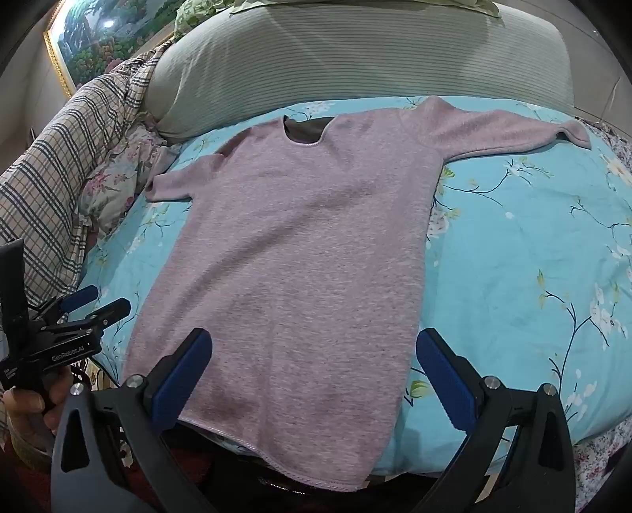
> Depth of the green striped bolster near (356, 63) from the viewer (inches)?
17.0 in
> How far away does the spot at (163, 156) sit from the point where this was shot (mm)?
651 mm
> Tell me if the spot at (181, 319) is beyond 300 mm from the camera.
No
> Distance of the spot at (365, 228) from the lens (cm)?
25.1 cm
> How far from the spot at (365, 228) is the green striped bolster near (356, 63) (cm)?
47.1 cm
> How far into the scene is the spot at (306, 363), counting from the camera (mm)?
174 mm
